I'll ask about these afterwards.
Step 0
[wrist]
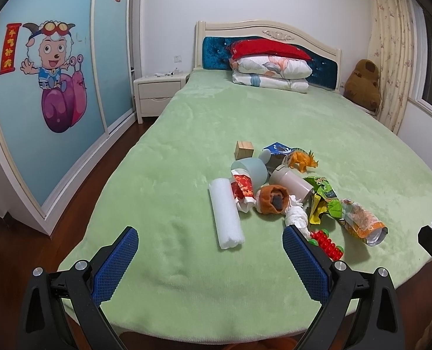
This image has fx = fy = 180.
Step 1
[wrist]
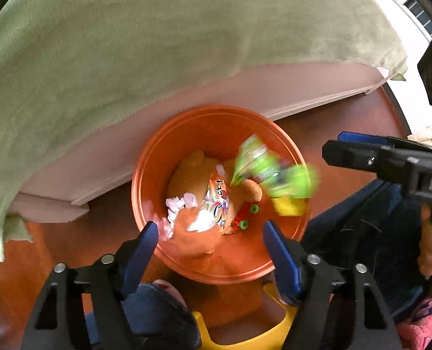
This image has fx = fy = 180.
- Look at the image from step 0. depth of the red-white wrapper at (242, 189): 27.1 cm
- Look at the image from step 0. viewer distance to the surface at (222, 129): 53.8 cm
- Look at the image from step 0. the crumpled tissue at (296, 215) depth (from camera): 24.9 cm
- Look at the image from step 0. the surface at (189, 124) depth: 55.5 cm
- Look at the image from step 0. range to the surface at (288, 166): 37.3 cm
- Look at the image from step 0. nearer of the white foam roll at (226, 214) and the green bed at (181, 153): The white foam roll
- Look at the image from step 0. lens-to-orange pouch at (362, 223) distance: 20.6 cm
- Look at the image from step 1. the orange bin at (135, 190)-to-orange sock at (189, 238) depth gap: 11.4 cm
